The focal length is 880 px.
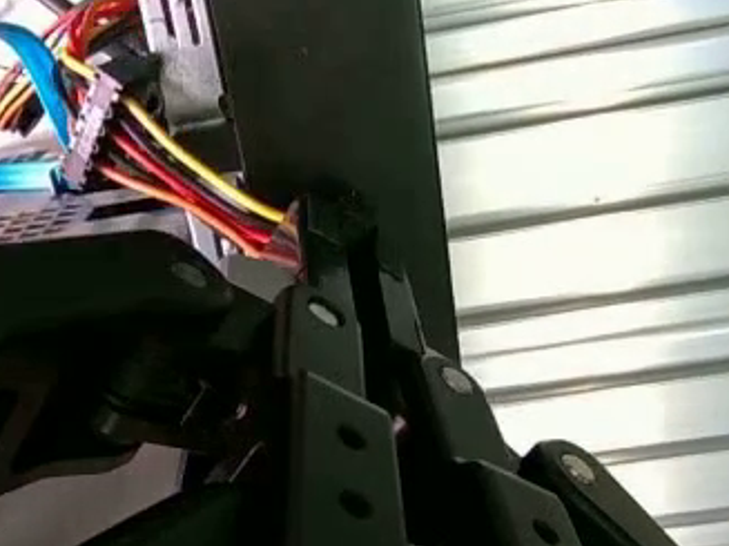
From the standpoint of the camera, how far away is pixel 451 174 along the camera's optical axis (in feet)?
1.140

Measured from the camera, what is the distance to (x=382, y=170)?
0.164 metres

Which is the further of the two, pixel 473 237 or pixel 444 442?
pixel 473 237

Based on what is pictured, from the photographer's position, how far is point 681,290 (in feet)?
1.220

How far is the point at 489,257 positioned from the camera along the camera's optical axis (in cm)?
36.2

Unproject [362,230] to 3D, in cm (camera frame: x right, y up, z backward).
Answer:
(-0.1, 0.7, -15.7)

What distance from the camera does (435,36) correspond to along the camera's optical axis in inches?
12.89

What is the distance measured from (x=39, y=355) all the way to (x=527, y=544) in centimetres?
5.5

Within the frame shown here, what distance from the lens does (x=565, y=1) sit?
32.6 cm

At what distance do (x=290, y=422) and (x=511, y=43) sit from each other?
264 millimetres

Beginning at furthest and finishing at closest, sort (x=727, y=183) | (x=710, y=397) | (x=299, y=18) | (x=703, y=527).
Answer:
(x=703, y=527)
(x=710, y=397)
(x=727, y=183)
(x=299, y=18)

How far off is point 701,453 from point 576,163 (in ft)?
0.497

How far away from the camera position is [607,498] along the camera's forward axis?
0.119 m

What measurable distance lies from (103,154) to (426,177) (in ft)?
0.197

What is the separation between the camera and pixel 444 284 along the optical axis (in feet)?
0.569

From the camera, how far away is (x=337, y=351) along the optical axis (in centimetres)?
11.9

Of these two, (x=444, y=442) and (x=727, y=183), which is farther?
(x=727, y=183)

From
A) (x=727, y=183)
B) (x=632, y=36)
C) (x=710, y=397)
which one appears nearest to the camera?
(x=632, y=36)

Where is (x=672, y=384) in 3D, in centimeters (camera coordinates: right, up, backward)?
(13.0, -4.8, -39.0)

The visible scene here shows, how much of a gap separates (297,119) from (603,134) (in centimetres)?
21.2

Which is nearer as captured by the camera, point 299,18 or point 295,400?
point 295,400

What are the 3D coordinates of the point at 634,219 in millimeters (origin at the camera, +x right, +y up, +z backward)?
(104, 20, -358)
